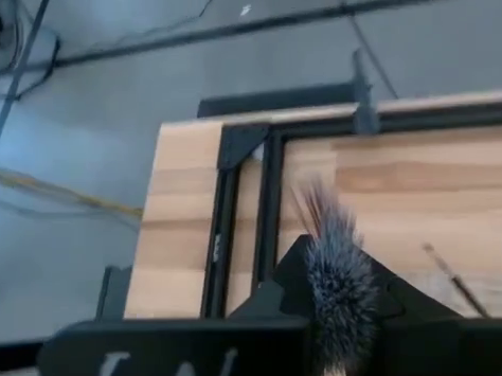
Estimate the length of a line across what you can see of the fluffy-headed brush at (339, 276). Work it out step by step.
Real span ≈ 1.5 cm
Edge pixels: (308, 280), (372, 273)
Span in the image = sqrt((372 - 308)^2 + (280 - 273)^2) = 64 px
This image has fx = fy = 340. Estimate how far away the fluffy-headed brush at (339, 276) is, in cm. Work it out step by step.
Depth = focal length * real span / span in the image = 340 * 1.5 / 64 = 8.0 cm
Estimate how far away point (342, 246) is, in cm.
9.1
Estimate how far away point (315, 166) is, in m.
0.39
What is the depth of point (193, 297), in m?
0.39
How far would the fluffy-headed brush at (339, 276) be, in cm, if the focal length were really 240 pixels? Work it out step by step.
Depth = focal length * real span / span in the image = 240 * 1.5 / 64 = 5.6 cm
